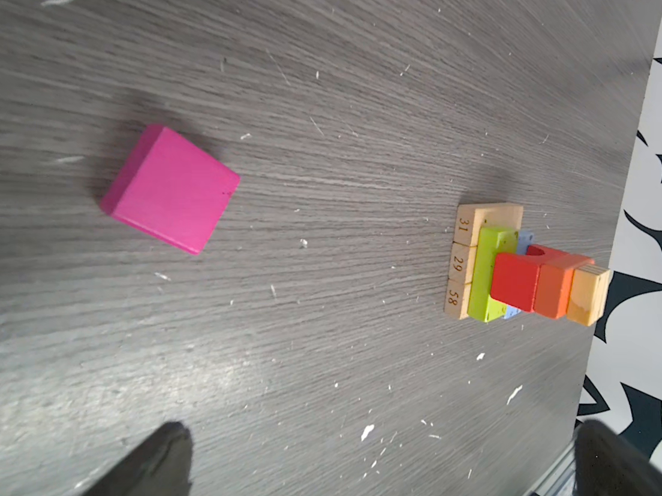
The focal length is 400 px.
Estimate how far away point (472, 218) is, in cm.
26.9
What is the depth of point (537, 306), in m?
0.25
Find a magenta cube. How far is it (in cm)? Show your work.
Pixel: (170, 189)
Edges: (146, 233), (199, 148)
Size in pixels = sqrt((199 - 146)^2 + (233 - 148)^2) = 100 px
True size ≈ 3.0 cm
Distance = focal length * true size / size in pixels = 400 * 3.0 / 100 = 12.0 cm
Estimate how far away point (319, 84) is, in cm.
17.6
